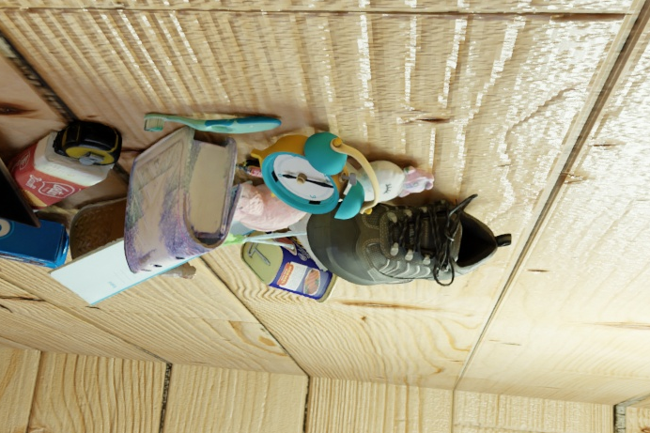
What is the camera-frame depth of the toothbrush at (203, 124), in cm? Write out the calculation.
Opposite edges: (144, 122), (280, 125)
Real size parallel to the image plane ≈ 12.8 cm
Apparent size = √((280 - 144)² + (125 - 122)²) = 136 px
Focal length ≈ 860 px
Distance from the camera = focal length × real size / apparent size = 860 × 12.8 / 136 = 80.9 cm
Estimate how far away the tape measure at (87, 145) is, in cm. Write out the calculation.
Opposite edges: (55, 136), (120, 153)
Real size parallel to the image plane ≈ 6.9 cm
Apparent size = √((120 - 55)² + (153 - 136)²) = 67 px
Distance from the camera = focal length × real size / apparent size = 860 × 6.9 / 67 = 88.6 cm
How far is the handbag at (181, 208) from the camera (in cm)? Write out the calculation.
Opposite edges: (181, 127), (181, 263)
Real size parallel to the image plane ≈ 14.1 cm
Apparent size = 263 - 127 = 136 px
Distance from the camera = focal length × real size / apparent size = 860 × 14.1 / 136 = 89.2 cm
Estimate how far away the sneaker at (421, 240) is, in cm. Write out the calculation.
Opposite edges: (314, 255), (511, 235)
Real size parallel to the image plane ≈ 22.0 cm
Apparent size = √((511 - 314)² + (255 - 235)²) = 198 px
Distance from the camera = focal length × real size / apparent size = 860 × 22.0 / 198 = 95.6 cm
